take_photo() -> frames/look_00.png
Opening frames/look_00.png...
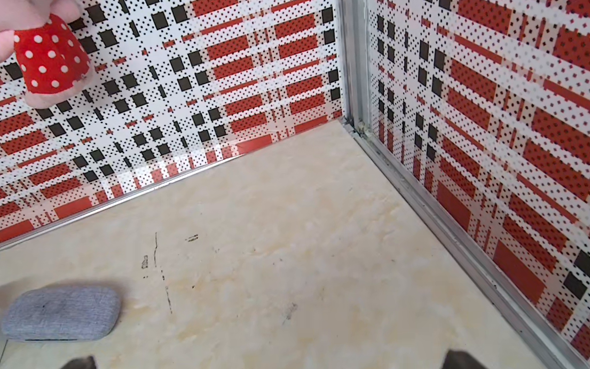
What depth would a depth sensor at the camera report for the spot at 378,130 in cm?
68.5 cm
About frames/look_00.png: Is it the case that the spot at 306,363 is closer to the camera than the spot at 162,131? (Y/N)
Y
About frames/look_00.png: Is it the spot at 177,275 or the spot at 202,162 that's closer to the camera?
The spot at 177,275
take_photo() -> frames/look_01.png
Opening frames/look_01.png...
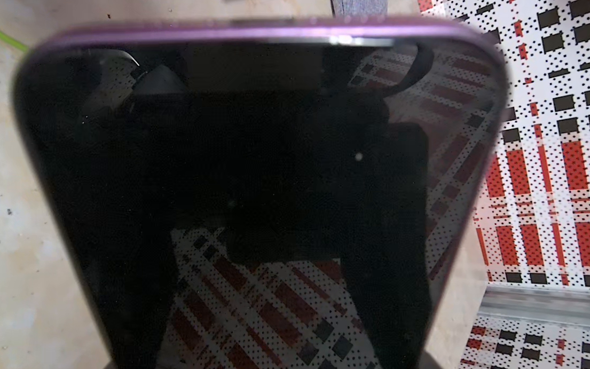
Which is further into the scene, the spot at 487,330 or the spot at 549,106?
The spot at 487,330
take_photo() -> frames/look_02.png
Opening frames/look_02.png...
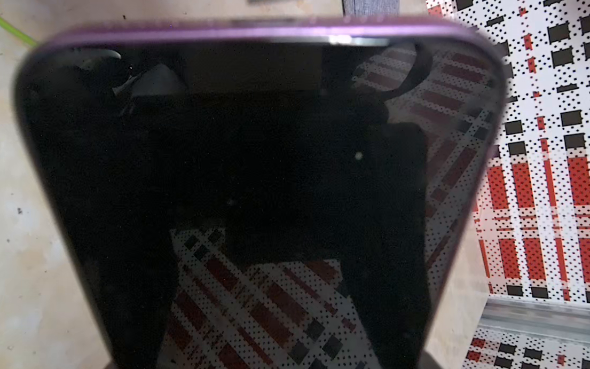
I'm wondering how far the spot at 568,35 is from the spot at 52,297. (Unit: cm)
62.9 cm
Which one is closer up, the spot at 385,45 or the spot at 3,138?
The spot at 385,45
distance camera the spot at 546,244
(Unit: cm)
59.0 cm
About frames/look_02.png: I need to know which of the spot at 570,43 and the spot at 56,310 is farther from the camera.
The spot at 570,43
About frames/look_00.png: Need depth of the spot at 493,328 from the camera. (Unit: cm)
38.0 cm
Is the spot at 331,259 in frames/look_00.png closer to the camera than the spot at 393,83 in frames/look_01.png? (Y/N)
N
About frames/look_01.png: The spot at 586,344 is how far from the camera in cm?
55.1 cm
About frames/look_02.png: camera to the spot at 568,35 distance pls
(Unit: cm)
50.4 cm
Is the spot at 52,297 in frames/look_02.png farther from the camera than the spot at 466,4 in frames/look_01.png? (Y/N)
N
